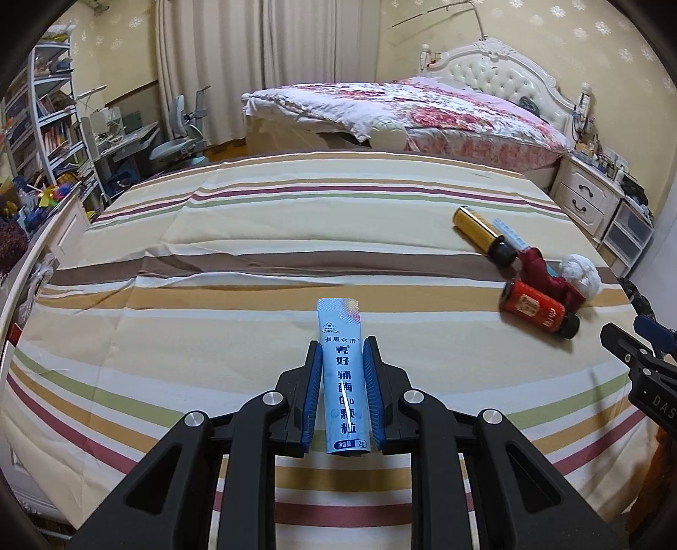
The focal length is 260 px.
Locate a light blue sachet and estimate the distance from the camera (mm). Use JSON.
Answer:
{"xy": [342, 372], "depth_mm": 109}

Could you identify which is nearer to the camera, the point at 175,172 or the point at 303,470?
the point at 303,470

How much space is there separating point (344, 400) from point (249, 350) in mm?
74

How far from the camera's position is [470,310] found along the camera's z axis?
0.166 meters

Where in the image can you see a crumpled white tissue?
[582, 273]

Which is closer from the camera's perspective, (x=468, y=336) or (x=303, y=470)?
(x=303, y=470)

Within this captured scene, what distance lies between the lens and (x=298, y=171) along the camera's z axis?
0.322m

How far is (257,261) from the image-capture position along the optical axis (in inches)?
7.89

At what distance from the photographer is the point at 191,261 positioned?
201 mm

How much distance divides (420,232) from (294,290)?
12.7cm

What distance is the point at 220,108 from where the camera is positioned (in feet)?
6.493

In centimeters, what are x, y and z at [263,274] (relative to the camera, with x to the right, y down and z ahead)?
(-5.9, -0.7, 19.0)

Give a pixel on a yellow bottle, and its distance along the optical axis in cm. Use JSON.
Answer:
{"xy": [478, 229], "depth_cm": 20.6}

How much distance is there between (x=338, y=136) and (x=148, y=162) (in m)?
2.093

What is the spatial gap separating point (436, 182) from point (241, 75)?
271.5 centimetres

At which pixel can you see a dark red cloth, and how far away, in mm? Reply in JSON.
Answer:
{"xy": [546, 275], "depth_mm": 153}

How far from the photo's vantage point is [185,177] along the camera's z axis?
13.55 inches

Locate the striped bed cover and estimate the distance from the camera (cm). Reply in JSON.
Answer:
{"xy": [254, 296], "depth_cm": 17.6}

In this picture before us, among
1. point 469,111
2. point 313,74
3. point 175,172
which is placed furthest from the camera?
point 313,74

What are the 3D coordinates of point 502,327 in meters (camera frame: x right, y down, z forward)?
(0.113, 0.030, 0.155)

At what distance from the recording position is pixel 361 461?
105 millimetres

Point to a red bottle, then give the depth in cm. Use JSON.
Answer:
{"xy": [535, 306], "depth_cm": 14.6}

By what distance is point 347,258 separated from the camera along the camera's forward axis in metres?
0.202
